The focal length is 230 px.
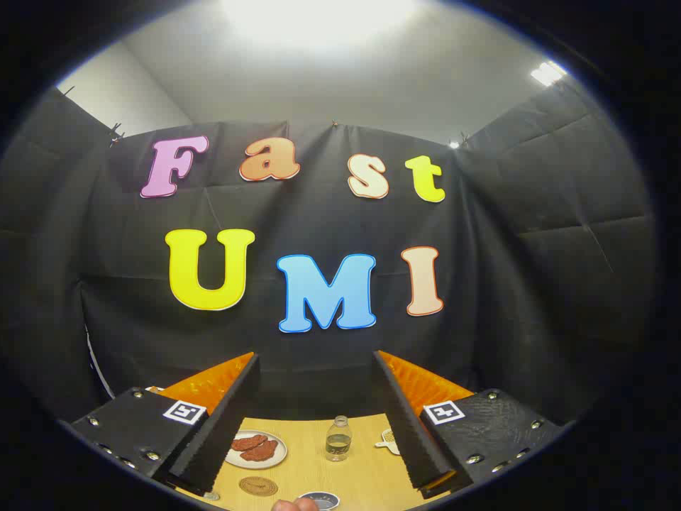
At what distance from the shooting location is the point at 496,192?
2.633ft

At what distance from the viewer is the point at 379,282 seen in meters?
0.827

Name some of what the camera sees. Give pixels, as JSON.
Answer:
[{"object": "small clear bottle", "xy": [339, 438]}, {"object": "small dark-rimmed dish", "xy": [319, 500]}, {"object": "round brown coaster", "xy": [258, 486]}, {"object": "pale cup", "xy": [385, 442]}, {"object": "wooden table", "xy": [308, 468]}]

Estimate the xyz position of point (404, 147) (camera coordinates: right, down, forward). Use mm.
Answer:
(326, -608, 1007)

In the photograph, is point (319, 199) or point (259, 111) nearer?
point (319, 199)

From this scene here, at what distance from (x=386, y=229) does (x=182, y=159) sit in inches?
35.35

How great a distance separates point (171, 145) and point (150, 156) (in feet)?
0.358

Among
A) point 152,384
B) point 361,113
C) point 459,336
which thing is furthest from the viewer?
point 361,113

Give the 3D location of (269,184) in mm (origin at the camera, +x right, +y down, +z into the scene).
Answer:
(-256, -306, 798)

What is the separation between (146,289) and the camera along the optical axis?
1.943ft

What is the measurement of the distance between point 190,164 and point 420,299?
1.101 m

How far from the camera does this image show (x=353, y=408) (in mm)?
707

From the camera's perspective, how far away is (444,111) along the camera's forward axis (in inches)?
64.32

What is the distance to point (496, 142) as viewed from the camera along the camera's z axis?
28.56 inches

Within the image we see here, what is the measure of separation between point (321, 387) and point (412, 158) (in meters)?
1.186

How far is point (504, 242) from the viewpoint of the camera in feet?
2.608

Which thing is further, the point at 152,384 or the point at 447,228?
the point at 447,228

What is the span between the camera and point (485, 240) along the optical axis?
0.872 meters
